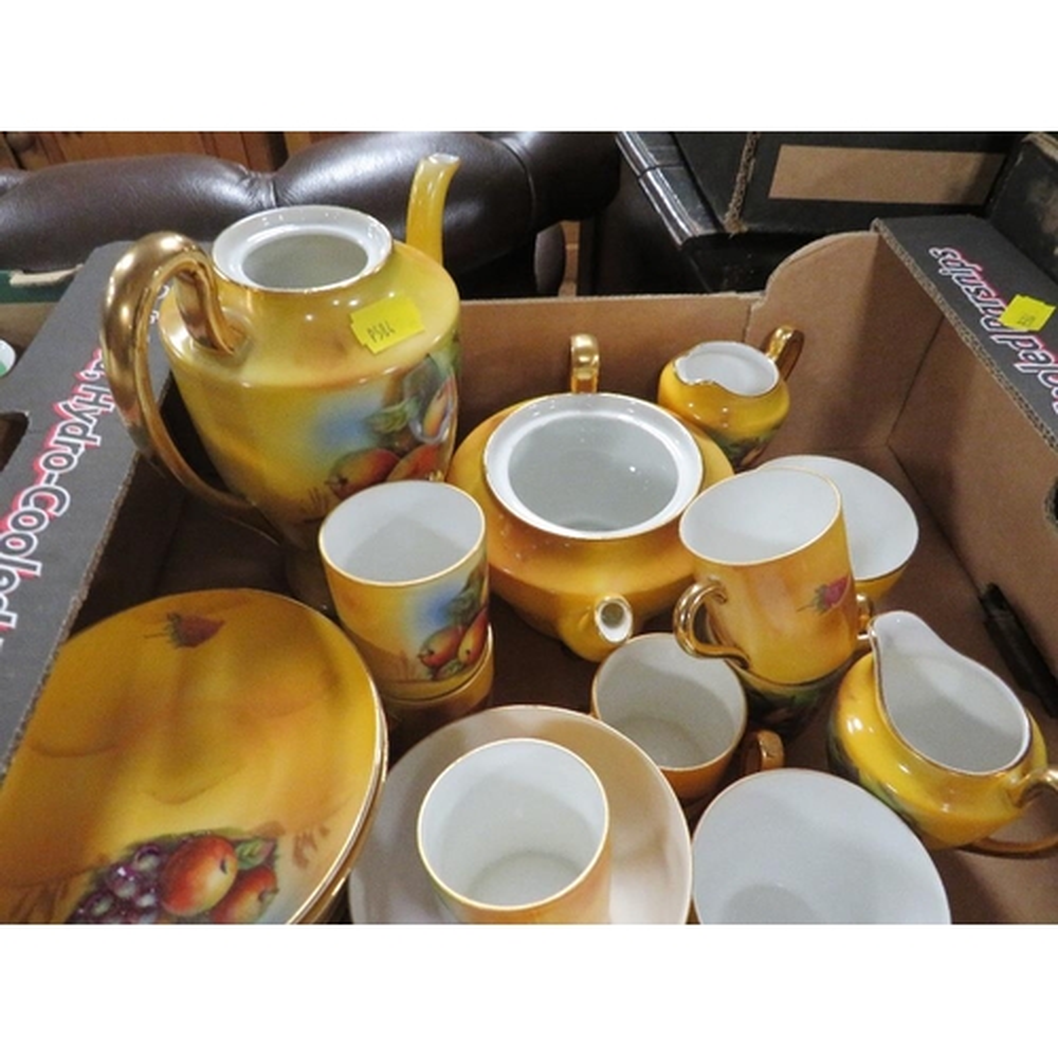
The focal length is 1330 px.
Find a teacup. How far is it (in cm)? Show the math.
Pixel: (809, 858)
Edges: (692, 841), (938, 874)
Apparent span = √((938 − 692)² + (874 − 841)²) = 248 px
Real span ≈ 9.1 cm
Distance from the camera = focal length × real span / apparent span = 1330 × 9.1 / 248 = 48.8 cm
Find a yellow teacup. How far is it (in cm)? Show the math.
Pixel: (411, 585)
Edges: (390, 483), (434, 699)
Apparent span = √((434 − 390)² + (699 − 483)²) = 220 px
Real span ≈ 7.9 cm
Distance from the camera = focal length × real span / apparent span = 1330 × 7.9 / 220 = 47.8 cm
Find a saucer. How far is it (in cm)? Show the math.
Pixel: (629, 807)
Edges: (375, 824), (680, 815)
Apparent span = √((680 − 375)² + (824 − 815)²) = 305 px
Real span ≈ 10.9 cm
Distance from the camera = focal length × real span / apparent span = 1330 × 10.9 / 305 = 47.5 cm
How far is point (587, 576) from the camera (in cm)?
50.4
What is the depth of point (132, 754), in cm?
45.7
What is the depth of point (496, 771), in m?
0.460
